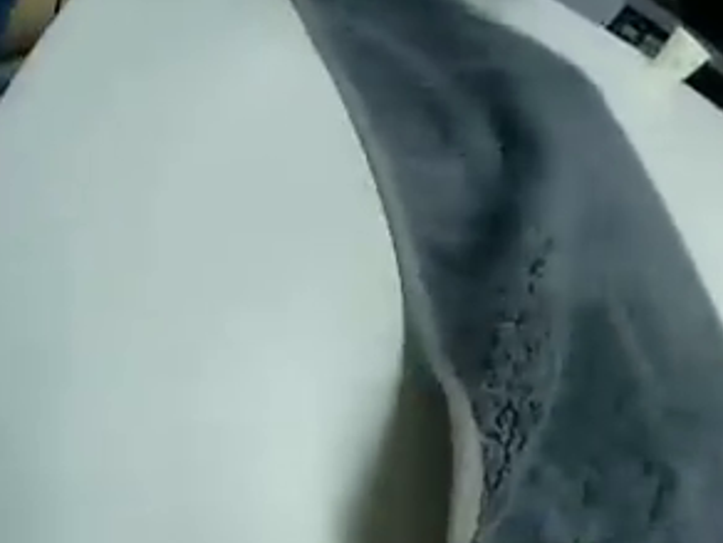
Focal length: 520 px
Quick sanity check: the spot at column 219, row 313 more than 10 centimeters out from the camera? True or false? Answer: True.
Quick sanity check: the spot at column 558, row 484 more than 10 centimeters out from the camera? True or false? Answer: True.
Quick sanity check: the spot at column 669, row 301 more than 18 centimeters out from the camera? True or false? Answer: True.
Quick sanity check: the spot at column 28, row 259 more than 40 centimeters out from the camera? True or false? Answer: False.
